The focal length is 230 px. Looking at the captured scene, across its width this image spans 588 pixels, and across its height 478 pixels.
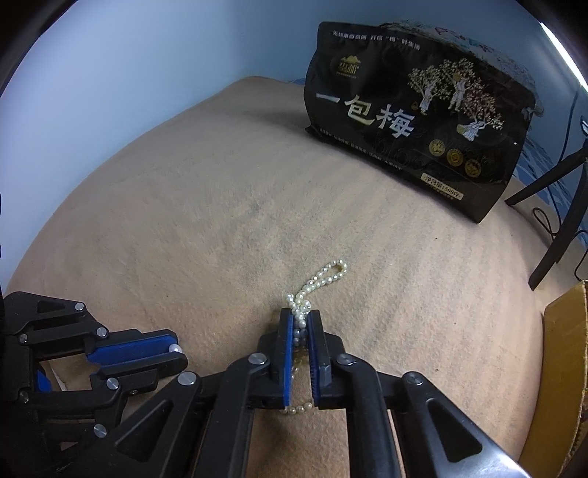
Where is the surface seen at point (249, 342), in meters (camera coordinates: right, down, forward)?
(-0.027, 0.051, 0.123)

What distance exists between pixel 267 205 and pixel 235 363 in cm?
13.5

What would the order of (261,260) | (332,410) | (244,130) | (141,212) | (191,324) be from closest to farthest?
(332,410) < (191,324) < (261,260) < (141,212) < (244,130)

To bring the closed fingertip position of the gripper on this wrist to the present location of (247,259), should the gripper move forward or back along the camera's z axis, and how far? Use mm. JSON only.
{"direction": "forward", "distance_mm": 25}

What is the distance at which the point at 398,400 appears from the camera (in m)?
0.063

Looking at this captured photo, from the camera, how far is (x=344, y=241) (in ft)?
0.531

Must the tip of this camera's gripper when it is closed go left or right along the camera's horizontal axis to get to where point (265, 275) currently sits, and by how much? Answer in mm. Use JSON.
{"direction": "left", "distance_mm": 21}

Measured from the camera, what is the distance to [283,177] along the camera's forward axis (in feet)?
0.665

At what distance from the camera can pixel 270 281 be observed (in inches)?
5.70

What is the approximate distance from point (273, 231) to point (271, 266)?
1.17 inches

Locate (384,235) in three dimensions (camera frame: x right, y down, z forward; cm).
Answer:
(6.9, -1.5, 16.5)

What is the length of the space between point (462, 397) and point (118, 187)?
39.5 cm

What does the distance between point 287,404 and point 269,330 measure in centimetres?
6.3

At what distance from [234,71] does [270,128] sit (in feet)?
0.932

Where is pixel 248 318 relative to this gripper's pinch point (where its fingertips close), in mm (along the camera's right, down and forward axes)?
(-29, 1, 2)

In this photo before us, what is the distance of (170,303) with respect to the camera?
0.445 ft

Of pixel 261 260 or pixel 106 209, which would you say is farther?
pixel 106 209

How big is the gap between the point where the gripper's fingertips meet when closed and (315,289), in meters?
0.023

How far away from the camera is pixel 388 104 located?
0.566ft

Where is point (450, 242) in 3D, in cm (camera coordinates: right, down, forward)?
(13.2, -1.1, 16.1)

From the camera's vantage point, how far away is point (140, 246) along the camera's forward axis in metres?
0.162

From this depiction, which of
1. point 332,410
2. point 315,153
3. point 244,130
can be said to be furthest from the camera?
point 244,130

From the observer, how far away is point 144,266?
152 millimetres

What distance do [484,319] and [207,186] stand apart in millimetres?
266

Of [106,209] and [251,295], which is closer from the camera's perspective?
[251,295]

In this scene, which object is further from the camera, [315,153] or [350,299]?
[315,153]

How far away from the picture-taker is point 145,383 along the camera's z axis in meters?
0.083
